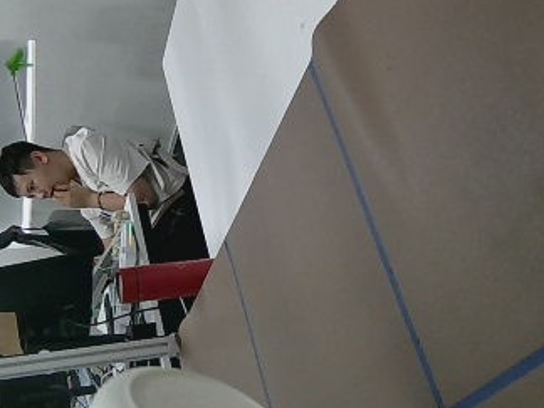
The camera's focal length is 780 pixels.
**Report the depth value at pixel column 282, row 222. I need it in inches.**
The camera is 38.0 in from pixel column 282, row 222.

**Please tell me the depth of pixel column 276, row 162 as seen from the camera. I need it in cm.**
97.1 cm or so.

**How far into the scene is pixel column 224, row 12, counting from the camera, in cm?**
Close to 141.0 cm.

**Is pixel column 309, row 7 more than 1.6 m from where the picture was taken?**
No.

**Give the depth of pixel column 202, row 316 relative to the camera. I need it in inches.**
I'd estimate 52.2 in.

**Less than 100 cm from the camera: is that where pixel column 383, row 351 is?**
Yes.

